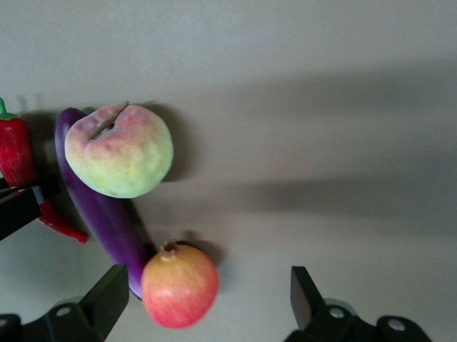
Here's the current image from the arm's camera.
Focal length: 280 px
jaw alignment to the red chili pepper - 19.8 centimeters to the left and 5.0 centimeters up
the red pomegranate-like fruit alignment move from the gripper's centerline - 3.4 centimeters to the left and 4.8 centimeters down
jaw tips to the red chili pepper forward along the gripper's axis - 11.6 centimeters
forward reach from the gripper tips to the red pomegranate-like fruit - 8.2 centimeters
